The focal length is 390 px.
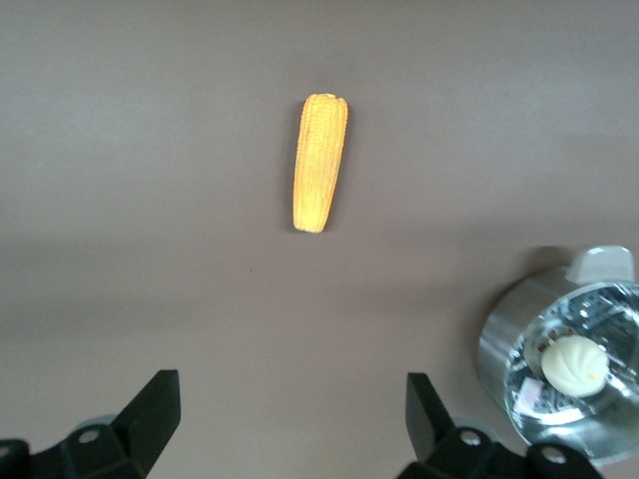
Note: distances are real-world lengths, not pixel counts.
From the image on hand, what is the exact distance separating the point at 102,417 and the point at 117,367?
0.080m

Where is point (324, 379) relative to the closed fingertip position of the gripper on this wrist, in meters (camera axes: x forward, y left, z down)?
(0.367, -0.015, 0.131)

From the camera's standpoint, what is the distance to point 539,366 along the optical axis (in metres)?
0.540

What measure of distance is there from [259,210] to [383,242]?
0.162 meters

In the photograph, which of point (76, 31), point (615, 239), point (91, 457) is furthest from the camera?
point (615, 239)

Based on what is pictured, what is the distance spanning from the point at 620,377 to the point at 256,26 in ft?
2.197

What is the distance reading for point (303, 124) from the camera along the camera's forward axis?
0.425 m

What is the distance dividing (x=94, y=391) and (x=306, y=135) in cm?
44.1

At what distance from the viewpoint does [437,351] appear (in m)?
0.532

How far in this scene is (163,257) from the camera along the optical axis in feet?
1.583

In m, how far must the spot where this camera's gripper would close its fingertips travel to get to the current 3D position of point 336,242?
0.333

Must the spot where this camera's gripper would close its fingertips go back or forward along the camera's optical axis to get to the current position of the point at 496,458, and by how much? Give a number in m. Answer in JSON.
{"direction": "back", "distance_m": 0.064}

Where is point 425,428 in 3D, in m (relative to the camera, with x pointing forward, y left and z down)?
(0.119, -0.032, 0.058)

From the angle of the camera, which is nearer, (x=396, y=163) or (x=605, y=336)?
(x=396, y=163)

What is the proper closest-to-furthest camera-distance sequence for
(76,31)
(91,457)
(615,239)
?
(91,457) → (76,31) → (615,239)

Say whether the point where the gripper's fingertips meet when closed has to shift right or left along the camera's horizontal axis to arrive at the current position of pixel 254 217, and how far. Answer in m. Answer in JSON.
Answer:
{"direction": "left", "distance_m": 0.073}

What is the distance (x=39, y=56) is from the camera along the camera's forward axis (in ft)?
1.403

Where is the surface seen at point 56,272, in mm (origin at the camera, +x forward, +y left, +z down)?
(479, 333, 40)

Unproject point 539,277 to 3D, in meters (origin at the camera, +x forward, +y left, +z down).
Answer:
(0.496, -0.281, 0.048)

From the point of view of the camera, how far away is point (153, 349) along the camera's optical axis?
50.8 cm

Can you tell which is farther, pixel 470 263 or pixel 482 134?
pixel 470 263

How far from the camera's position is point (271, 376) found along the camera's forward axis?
52.5 centimetres

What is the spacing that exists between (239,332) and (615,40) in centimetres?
58.5

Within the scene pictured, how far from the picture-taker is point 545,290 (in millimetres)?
466

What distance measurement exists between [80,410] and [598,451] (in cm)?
70.0

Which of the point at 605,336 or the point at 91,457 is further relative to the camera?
the point at 605,336

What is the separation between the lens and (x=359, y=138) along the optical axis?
465mm
